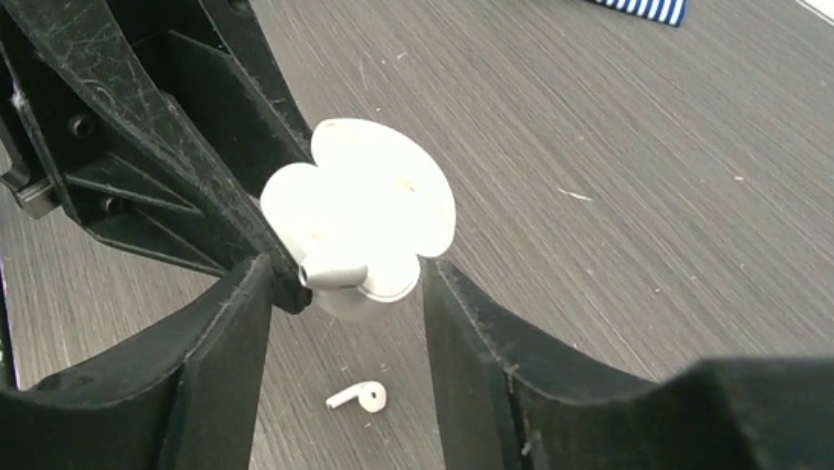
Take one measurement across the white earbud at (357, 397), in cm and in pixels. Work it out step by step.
Actual span: about 3.1 cm
Edges: (330, 397), (386, 397)
Apparent span = 386 - 330 = 56 px
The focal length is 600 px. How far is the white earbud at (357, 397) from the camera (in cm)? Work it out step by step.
Distance = focal length * actual span / apparent span = 600 * 3.1 / 56 = 33.2 cm
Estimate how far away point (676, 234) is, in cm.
40.0
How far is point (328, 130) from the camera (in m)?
0.16
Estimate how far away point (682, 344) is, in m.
0.35
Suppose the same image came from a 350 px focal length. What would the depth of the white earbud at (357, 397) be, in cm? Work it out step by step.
Distance = focal length * actual span / apparent span = 350 * 3.1 / 56 = 19.4 cm
